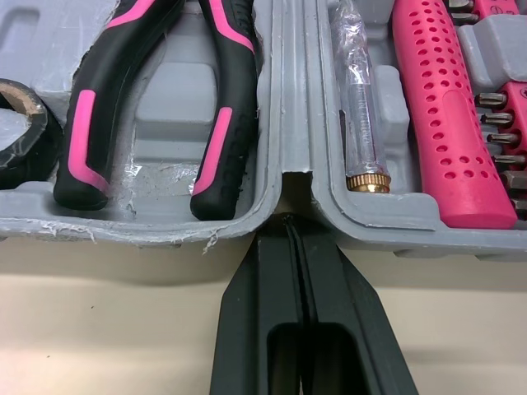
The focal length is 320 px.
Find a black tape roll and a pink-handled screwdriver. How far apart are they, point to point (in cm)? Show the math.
Black tape roll: at (20, 123), depth ≈ 9.4 cm
Pink-handled screwdriver: at (437, 108), depth ≈ 10.0 cm
Difference in the image plane ≈ 12.6 cm
Depth difference = 10.0 - 9.4 = 0.6 cm
Distance = sqrt(difference in the image plane^2 + depth difference^2) = sqrt(12.6^2 + 0.6^2) = 12.6 cm
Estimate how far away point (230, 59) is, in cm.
10.1
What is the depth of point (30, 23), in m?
0.116
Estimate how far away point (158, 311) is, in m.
0.090
